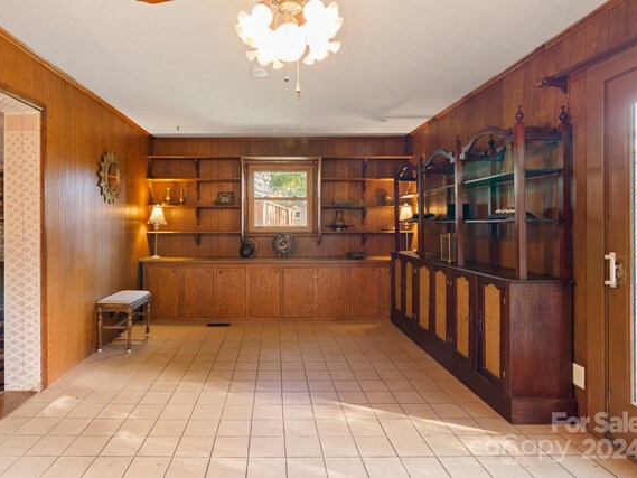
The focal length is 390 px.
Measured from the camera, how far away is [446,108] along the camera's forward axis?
14.8 feet

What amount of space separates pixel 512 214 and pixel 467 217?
104 centimetres

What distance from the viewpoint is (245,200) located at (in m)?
5.86

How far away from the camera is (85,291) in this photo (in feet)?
12.7

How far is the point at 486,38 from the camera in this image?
284cm

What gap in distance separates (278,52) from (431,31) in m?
1.33

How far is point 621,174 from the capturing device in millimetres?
2335

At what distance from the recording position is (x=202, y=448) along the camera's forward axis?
2.32 meters

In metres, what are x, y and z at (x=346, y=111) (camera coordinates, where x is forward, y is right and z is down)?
(4.59, 0.33, -1.50)

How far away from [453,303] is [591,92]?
1.89m

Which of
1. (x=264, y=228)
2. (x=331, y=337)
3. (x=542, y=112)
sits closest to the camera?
(x=542, y=112)

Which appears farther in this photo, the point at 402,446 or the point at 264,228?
the point at 264,228

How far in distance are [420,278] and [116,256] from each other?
11.7 ft

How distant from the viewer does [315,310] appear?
550 centimetres

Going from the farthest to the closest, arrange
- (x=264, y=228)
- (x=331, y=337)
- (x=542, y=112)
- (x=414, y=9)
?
1. (x=264, y=228)
2. (x=331, y=337)
3. (x=542, y=112)
4. (x=414, y=9)

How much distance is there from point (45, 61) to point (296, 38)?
2.48 m

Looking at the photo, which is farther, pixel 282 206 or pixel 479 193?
pixel 282 206

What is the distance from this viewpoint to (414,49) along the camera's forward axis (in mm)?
3002

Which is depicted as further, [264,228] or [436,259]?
[264,228]

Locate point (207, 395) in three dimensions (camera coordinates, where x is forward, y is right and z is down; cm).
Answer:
(305, -88, 124)

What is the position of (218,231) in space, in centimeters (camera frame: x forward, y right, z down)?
(591, -153, -12)

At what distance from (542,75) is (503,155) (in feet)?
2.18

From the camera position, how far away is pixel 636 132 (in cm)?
228
